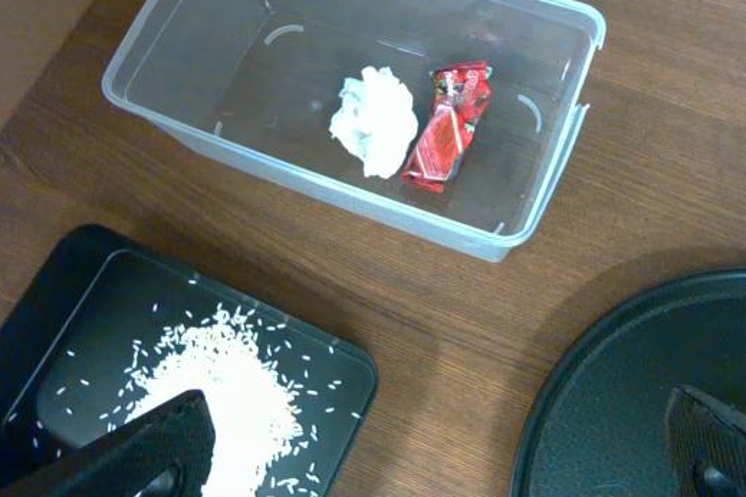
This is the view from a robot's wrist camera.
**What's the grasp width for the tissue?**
0.068 metres

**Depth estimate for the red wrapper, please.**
0.393 metres

